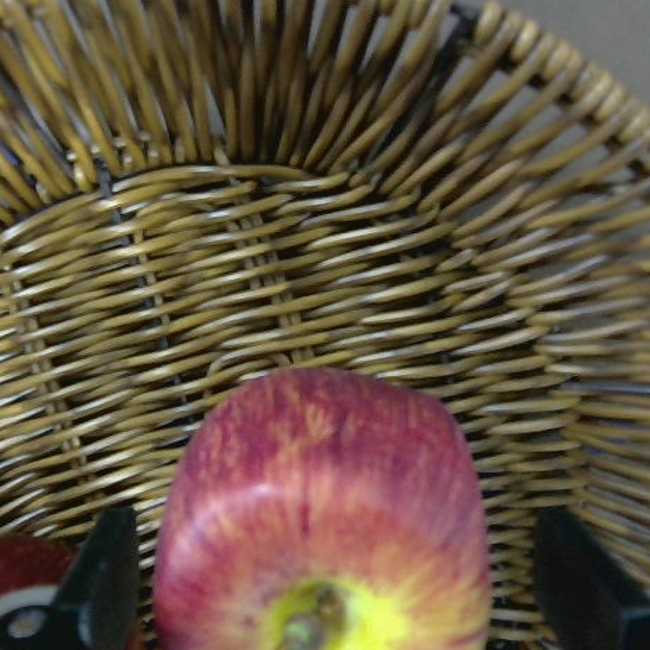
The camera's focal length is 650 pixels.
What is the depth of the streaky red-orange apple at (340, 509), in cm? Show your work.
True size ≈ 6.2 cm
Endpoints: (165, 509), (482, 509)
Apparent size = 482 - 165 = 317 px
Depth = focal length × true size / apparent size = 650 × 6.2 / 317 = 12.7 cm
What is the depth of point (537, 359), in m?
0.17
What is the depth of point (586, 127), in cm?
13.0
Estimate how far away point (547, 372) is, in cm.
17.4
